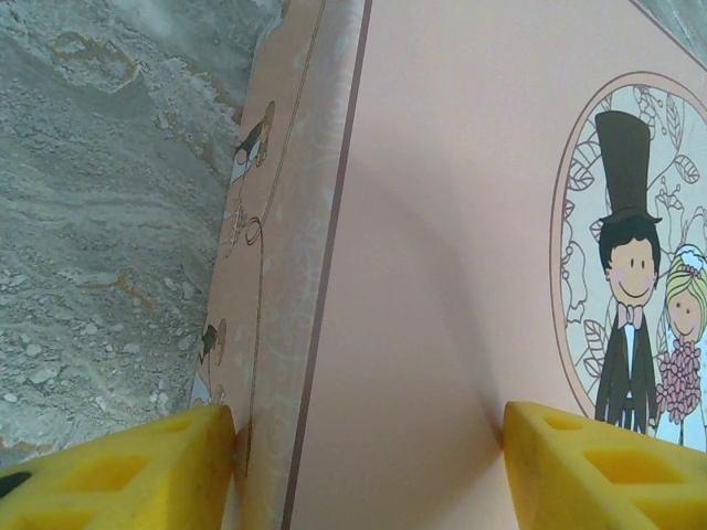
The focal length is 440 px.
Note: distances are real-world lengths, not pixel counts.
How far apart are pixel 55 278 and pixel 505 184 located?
125 millimetres

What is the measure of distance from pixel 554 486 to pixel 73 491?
75mm

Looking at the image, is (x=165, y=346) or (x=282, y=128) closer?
(x=282, y=128)

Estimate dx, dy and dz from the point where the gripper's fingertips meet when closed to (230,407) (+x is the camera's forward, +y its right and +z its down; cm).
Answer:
(0.5, -3.1, -0.3)

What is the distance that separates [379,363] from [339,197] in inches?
1.24

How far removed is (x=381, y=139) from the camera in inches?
3.36

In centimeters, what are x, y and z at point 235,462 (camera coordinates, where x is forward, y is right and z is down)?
(9.1, -2.6, 4.1)

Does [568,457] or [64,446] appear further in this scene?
[64,446]

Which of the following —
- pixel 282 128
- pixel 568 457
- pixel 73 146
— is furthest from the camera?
pixel 73 146

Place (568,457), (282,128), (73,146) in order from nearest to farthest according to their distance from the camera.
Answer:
(568,457)
(282,128)
(73,146)

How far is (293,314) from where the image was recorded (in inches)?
3.07

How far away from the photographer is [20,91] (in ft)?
0.40

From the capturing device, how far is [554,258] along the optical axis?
10.8 cm

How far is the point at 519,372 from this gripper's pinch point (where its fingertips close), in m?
0.04

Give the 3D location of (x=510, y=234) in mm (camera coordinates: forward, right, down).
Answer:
(100, 35, -7)

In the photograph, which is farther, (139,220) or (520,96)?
(139,220)

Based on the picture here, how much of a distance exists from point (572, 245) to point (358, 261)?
64mm

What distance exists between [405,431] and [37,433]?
107mm

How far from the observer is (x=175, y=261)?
0.458ft

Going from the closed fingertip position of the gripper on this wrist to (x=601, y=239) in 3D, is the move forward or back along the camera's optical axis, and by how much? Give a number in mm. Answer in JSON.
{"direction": "forward", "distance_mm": 25}

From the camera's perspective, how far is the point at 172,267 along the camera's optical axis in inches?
5.48

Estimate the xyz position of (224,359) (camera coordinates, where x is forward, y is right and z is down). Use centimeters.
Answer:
(10.9, -3.4, 2.4)

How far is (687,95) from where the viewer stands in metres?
0.15

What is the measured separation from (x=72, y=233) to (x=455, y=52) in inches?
4.57

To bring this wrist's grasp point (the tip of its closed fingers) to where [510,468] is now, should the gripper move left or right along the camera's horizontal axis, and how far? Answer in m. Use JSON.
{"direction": "right", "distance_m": 0.030}

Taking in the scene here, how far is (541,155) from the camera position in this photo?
0.354ft

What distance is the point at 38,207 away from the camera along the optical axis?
4.78 inches
